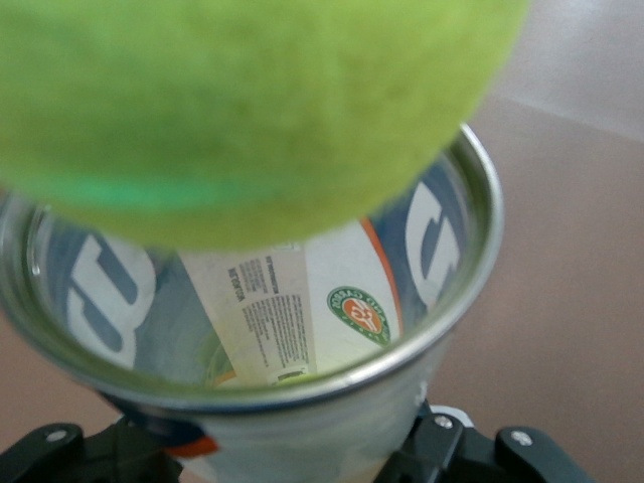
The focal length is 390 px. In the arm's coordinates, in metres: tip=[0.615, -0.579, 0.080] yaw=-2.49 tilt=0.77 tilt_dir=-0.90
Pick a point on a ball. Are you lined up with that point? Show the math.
Ball: pixel (251, 112)
Going straight down, the gripper lands at: (310, 436)
Offset right in the picture: about -0.003 m
Offset up in the picture: about 0.024 m
Picture right, in the arm's axes = (cos(yaw), sin(yaw)) = (cos(-2.49), sin(-2.49)) = (-0.795, -0.606)
Picture up, in the arm's axes = (-sin(yaw), cos(yaw)) = (0.606, -0.795)
Move = offset right * picture right + offset up * picture up = -0.003 * (-0.795, -0.606) + 0.024 * (0.606, -0.795) = (0.017, -0.017) m
New position = tip + move = (0.615, -0.579) + (0.017, -0.017) = (0.632, -0.596) m
Distance to move = sqrt(0.017^2 + (-0.017)^2) = 0.024 m
Lined up (within 0.02 m)? 0.024 >= 0.02, so no
